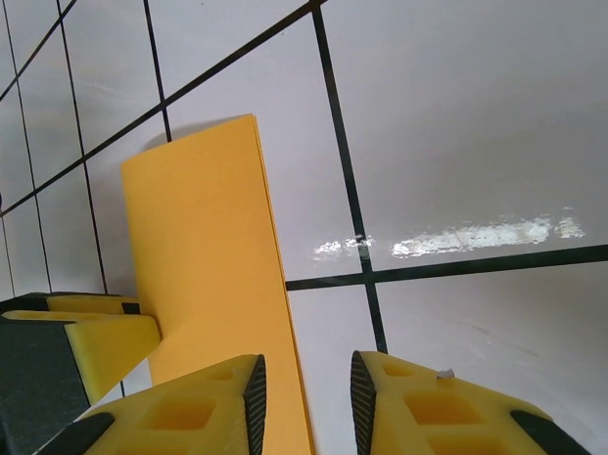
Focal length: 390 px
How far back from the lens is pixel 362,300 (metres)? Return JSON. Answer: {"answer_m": 0.137}
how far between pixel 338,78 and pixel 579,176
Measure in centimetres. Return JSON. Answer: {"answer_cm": 8.0}
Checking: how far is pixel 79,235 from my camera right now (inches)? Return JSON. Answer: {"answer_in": 10.8}
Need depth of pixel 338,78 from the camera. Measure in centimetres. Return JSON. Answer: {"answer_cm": 13.6}
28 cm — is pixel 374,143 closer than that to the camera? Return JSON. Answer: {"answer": true}
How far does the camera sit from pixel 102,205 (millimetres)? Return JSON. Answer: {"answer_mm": 250}
